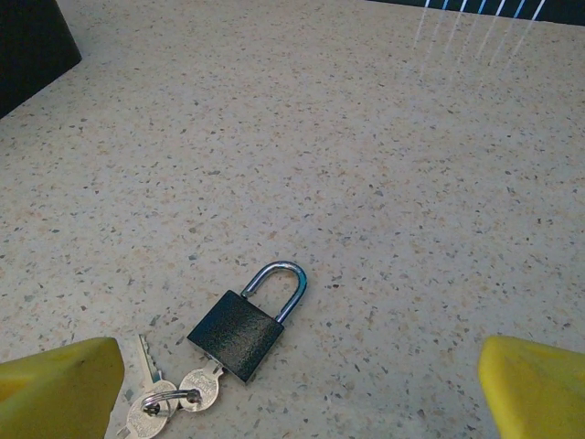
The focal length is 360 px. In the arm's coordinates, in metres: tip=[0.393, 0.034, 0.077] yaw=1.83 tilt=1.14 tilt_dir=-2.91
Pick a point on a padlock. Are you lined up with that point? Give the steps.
Padlock: at (236, 340)
Spot straight below the gripper: (289, 410)
Offset right in the image ≈ -0.023 m
Offset up in the image ≈ 0.025 m
Image right, in the arm's axes = (cos(yaw), sin(yaw)) = (cos(1.83), sin(1.83)) = (-0.256, 0.967)
Image up, in the arm's axes = (-sin(yaw), cos(yaw)) = (-0.967, -0.256)
Move = offset right × image right + offset up × image up = -0.023 × (-0.256, 0.967) + 0.025 × (-0.967, -0.256) = (-0.018, -0.029) m
Target = tip + move = (0.393, 0.034) + (-0.018, -0.029) = (0.375, 0.005) m
Length of the move = √((-0.018)² + (-0.029)²) = 0.034 m
Lined up (within 0.02 m)? 0.034 ≥ 0.02, so no
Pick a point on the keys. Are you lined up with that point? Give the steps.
Keys: at (197, 385)
Spot straight below the gripper: (289, 410)
Offset right in the image ≈ -0.038 m
Offset up in the image ≈ 0.009 m
Image right, in the arm's axes = (cos(yaw), sin(yaw)) = (cos(1.83), sin(1.83)) = (-0.256, 0.967)
Image up, in the arm's axes = (-sin(yaw), cos(yaw)) = (-0.967, -0.256)
Move = offset right × image right + offset up × image up = -0.038 × (-0.256, 0.967) + 0.009 × (-0.967, -0.256) = (0.001, -0.039) m
Target = tip + move = (0.393, 0.034) + (0.001, -0.039) = (0.394, -0.005) m
Length of the move = √(0.001² + (-0.039)²) = 0.039 m
Lined up (within 0.02 m)? 0.039 ≥ 0.02, so no
